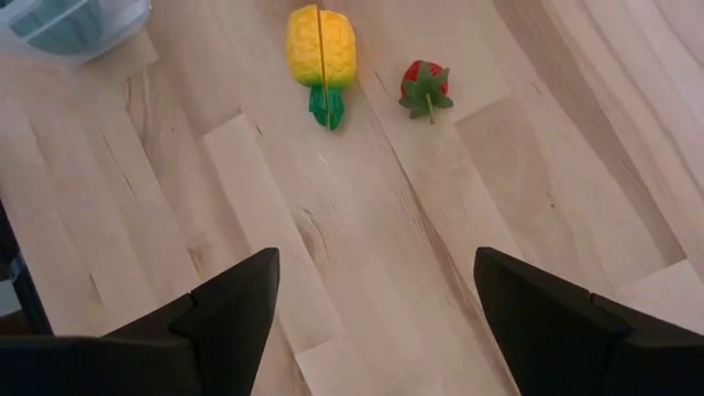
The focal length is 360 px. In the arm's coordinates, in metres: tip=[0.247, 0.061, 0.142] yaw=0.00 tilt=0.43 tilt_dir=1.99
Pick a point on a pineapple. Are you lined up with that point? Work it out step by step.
Pineapple: pixel (338, 33)
Where the gripper would land: (402, 232)
Error right in the picture ≈ -0.041 m
Error up in the picture ≈ 0.132 m
Picture right, in the arm's axes = (cos(yaw), sin(yaw)) = (cos(0.00), sin(0.00)) = (1.000, 0.000)
Picture up, in the arm's axes = (-sin(yaw), cos(yaw)) = (0.000, 1.000)
Move = error right * picture right + error up * picture up = -0.041 * (1.000, 0.000) + 0.132 * (0.000, 1.000) = (-0.041, 0.132) m
Target = tip + move = (0.247, 0.061) + (-0.041, 0.132) = (0.206, 0.193) m
Length of the move = sqrt((-0.041)^2 + 0.132^2) = 0.138 m
Lined up (within 0.02 m)? 0.138 >= 0.02, so no
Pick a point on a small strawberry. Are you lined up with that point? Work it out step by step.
Small strawberry: pixel (424, 84)
Where the gripper would land: (402, 232)
Error right in the picture ≈ 0.015 m
Error up in the picture ≈ 0.099 m
Picture right, in the arm's axes = (cos(yaw), sin(yaw)) = (cos(0.00), sin(0.00)) = (1.000, 0.000)
Picture up, in the arm's axes = (-sin(yaw), cos(yaw)) = (0.000, 1.000)
Move = error right * picture right + error up * picture up = 0.015 * (1.000, 0.000) + 0.099 * (0.000, 1.000) = (0.015, 0.099) m
Target = tip + move = (0.247, 0.061) + (0.015, 0.099) = (0.262, 0.160) m
Length of the move = sqrt(0.015^2 + 0.099^2) = 0.100 m
Lined up (within 0.02 m)? 0.100 >= 0.02, so no
